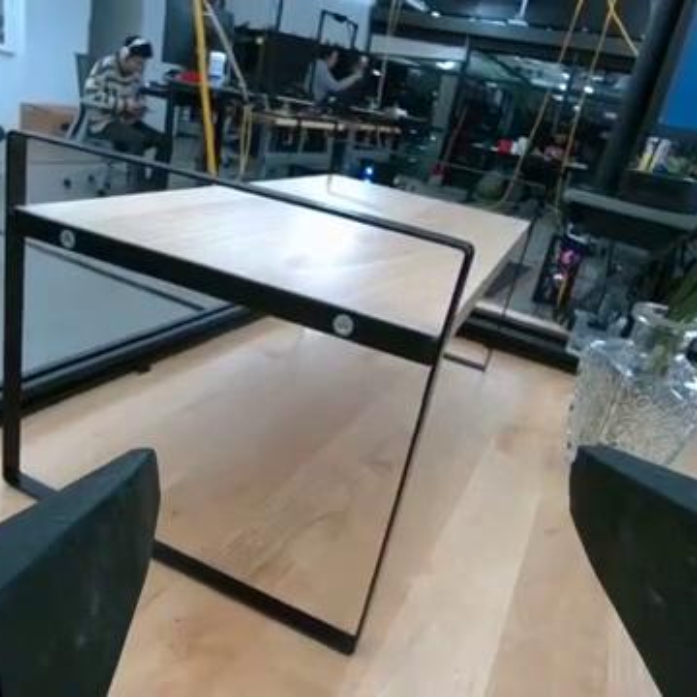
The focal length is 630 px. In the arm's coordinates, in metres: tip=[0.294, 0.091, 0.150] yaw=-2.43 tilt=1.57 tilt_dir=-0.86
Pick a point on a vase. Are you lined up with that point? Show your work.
Vase: pixel (641, 399)
Going straight down, the gripper lands: below the image
Gap right in the image ≈ 0.223 m
Gap up in the image ≈ 0.266 m
Image right, in the arm's axes = (cos(yaw), sin(yaw)) = (cos(-2.43), sin(-2.43)) = (-0.757, -0.653)
Image up, in the arm's axes = (-sin(yaw), cos(yaw)) = (0.653, -0.757)
Move = gap right × image right + gap up × image up = 0.223 × (-0.757, -0.653) + 0.266 × (0.653, -0.757) = (0.005, -0.347) m
Target = tip + move = (0.294, 0.091) + (0.005, -0.347) = (0.299, -0.256) m
Distance to move = √(0.005² + (-0.347)²) = 0.347 m
Lined up (within 0.02 m)? 0.347 ≥ 0.02, so no
